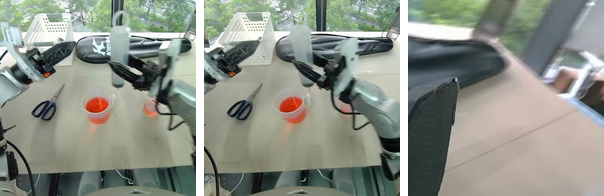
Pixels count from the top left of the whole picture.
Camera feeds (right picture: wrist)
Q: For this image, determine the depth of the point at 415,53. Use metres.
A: about 0.45 m
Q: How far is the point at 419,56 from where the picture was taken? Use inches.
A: about 18 in
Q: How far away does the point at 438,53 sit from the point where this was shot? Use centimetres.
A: about 50 cm
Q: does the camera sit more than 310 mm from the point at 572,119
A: yes
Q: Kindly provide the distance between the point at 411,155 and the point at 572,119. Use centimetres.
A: about 62 cm
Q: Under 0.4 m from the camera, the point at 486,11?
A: no
